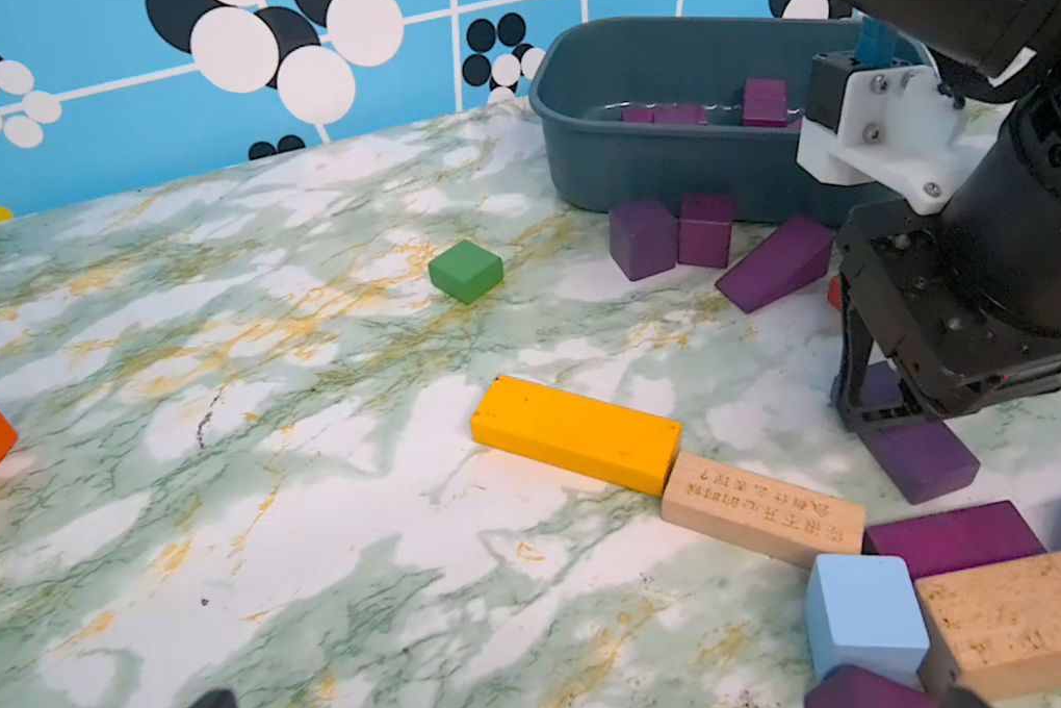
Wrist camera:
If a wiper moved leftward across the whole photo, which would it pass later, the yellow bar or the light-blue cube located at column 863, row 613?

The yellow bar

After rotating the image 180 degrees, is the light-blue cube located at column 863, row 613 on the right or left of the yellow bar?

Left

